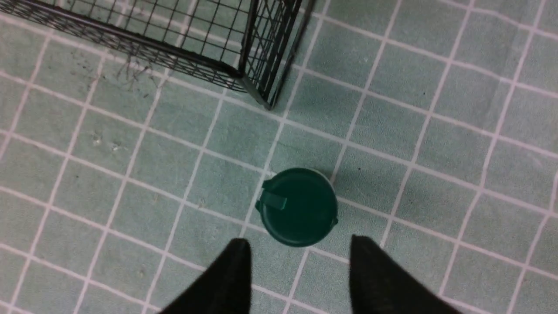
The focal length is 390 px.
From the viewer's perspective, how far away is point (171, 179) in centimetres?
29.2

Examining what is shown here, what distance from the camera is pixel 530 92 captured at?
0.278 meters

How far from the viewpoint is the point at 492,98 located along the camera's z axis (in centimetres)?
27.9

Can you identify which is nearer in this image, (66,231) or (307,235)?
(307,235)

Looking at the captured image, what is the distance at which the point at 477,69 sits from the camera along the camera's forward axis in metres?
0.280

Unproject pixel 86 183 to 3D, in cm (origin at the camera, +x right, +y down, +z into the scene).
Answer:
(-15.0, 1.4, 29.8)

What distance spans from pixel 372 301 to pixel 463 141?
22.7cm

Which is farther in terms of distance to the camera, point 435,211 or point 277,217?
point 435,211

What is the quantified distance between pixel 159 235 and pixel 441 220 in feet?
0.667

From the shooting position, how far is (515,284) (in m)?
0.275

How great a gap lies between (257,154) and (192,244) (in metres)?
0.082

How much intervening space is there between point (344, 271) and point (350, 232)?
0.028 m

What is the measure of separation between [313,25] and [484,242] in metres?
0.196

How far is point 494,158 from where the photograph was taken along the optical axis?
278 millimetres

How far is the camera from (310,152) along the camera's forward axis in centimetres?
28.6

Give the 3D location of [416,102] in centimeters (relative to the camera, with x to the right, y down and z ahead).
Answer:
(9.2, -4.4, 28.3)

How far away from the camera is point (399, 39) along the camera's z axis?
285 millimetres

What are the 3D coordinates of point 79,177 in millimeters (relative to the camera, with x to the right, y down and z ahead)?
(-156, 10, 298)

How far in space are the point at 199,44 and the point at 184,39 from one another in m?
0.012

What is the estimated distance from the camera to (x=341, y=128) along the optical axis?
284mm

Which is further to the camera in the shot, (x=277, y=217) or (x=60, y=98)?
(x=60, y=98)
